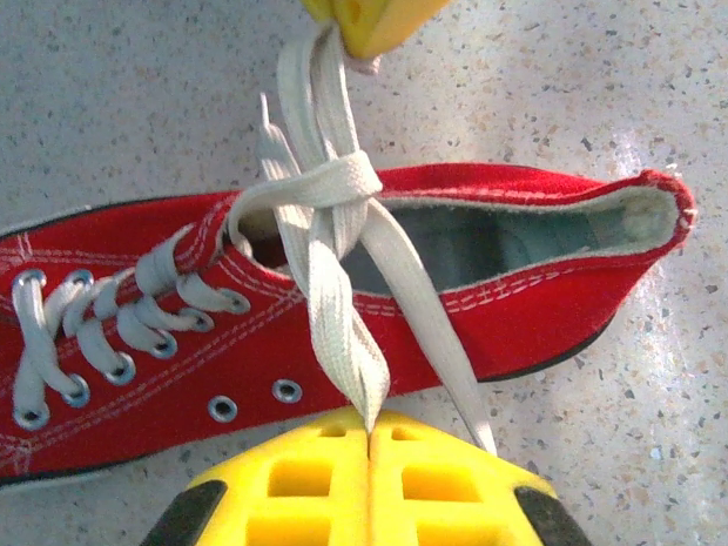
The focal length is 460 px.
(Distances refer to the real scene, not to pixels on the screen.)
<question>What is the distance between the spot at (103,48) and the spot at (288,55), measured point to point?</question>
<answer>About 16.8 centimetres.</answer>
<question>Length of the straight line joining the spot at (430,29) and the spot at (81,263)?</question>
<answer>About 15.9 centimetres.</answer>
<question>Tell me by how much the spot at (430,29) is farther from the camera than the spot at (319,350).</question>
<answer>About 10.3 centimetres.</answer>
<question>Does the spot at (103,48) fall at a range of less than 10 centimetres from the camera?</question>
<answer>No.</answer>
